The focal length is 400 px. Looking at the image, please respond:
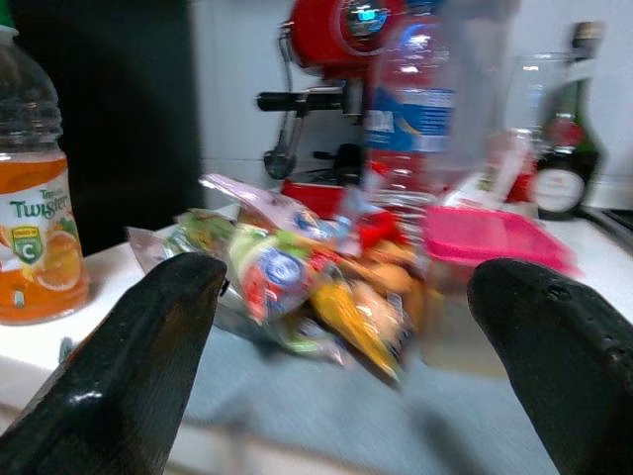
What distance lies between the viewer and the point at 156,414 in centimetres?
6.7

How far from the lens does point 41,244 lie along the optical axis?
9.30 inches

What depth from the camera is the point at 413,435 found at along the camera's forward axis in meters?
0.163

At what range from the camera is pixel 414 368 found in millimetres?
199

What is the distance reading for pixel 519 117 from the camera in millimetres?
536

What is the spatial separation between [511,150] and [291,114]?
37.1 cm

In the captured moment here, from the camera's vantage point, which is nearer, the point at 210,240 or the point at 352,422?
the point at 352,422

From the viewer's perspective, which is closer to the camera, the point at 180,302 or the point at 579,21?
the point at 180,302

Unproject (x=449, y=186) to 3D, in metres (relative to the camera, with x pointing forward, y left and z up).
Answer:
(0.334, -0.111, 0.038)

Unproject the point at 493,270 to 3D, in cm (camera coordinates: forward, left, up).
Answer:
(9.1, -4.0, -0.9)

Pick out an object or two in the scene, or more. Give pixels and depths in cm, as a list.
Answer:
- juice bottle [35, 227]: 23.2 cm
- packets [296, 277]: 19.2 cm

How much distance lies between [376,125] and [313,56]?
0.716ft

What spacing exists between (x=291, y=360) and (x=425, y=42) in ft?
0.768

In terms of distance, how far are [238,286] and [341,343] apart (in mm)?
61

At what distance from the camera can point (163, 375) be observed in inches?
2.68

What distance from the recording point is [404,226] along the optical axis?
23.9cm

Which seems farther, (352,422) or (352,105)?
(352,105)

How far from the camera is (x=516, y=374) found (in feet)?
0.278
